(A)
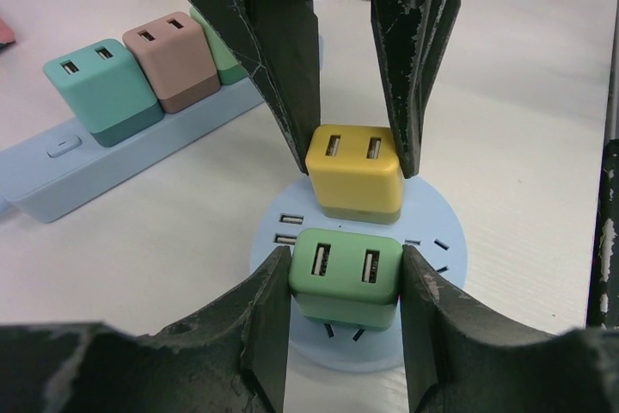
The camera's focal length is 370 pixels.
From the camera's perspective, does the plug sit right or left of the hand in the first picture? left
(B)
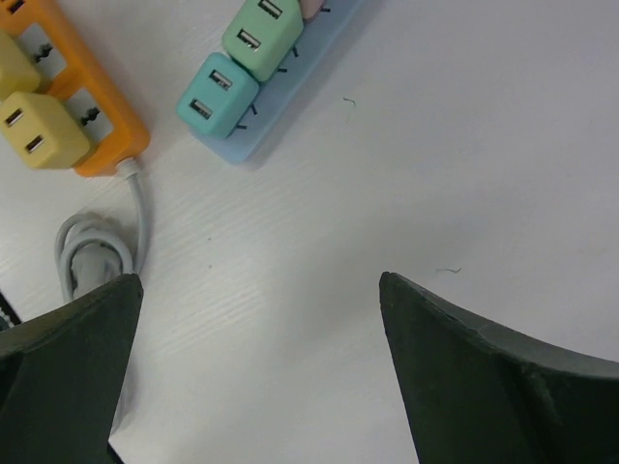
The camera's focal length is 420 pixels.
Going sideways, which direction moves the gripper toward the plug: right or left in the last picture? left
